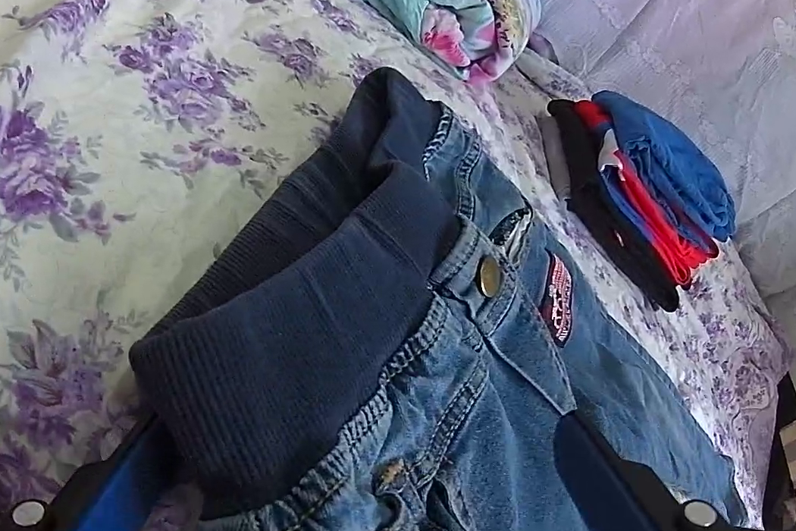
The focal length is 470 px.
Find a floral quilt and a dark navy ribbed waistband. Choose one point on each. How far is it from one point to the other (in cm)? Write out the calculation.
Floral quilt: at (39, 84), depth ≈ 11.4 cm
Dark navy ribbed waistband: at (258, 369), depth ≈ 9.8 cm
Gap across the image ≈ 11.8 cm
Depth gap = 11.4 − 9.8 = 1.6 cm
Distance = √(gap across the image² + depth gap²) = √(11.8² + 1.6²) = 11.9 cm
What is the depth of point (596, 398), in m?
0.268
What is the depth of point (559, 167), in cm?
49.7
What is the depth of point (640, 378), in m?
0.343
